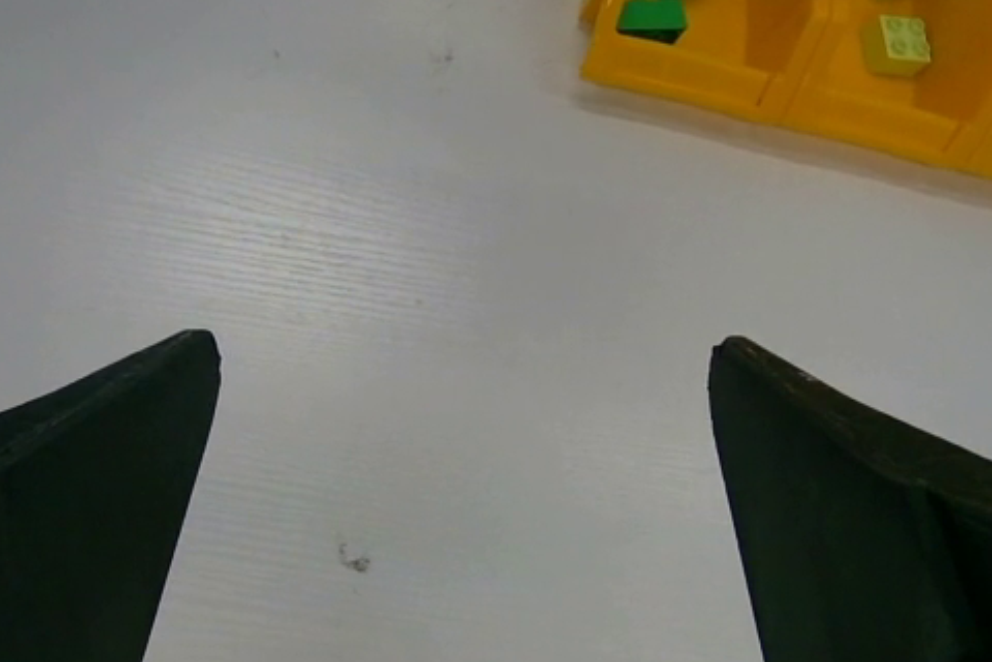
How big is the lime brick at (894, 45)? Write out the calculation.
Real span ≈ 3.9 cm
Opposite edges: (862, 45), (928, 45)
Span in the image = 928 - 862 = 66 px
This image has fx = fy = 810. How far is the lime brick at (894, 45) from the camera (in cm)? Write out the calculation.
Depth = focal length × real span / span in the image = 810 × 3.9 / 66 = 47.9 cm
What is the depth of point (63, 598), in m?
0.097
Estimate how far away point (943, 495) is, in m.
0.075
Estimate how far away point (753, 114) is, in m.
0.460
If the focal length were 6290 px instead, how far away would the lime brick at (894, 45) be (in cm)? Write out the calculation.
Depth = focal length × real span / span in the image = 6290 × 3.9 / 66 = 371.7 cm
